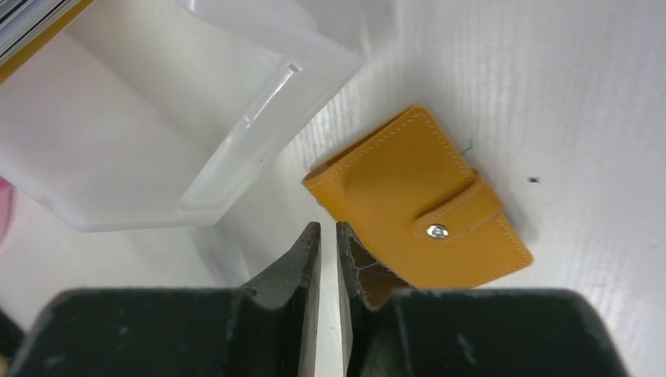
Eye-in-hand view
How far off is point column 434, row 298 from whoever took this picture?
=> Point column 434, row 298 sits 3.3 centimeters from the camera.
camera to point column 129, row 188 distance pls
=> The distance between the lens and point column 129, row 188 is 16.0 centimeters.
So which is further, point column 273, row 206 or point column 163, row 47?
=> Comparing how far point column 273, row 206 and point column 163, row 47 are from the camera, the farther is point column 273, row 206.
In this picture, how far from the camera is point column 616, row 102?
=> The depth of point column 616, row 102 is 14.0 centimeters.
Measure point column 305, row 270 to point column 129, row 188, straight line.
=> In the real scene, point column 305, row 270 and point column 129, row 188 are separated by 11.5 centimeters, point to point.
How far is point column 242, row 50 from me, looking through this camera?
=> The camera sees point column 242, row 50 at a depth of 16.7 centimeters.
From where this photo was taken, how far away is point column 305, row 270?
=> The image puts point column 305, row 270 at a depth of 9.0 centimeters.
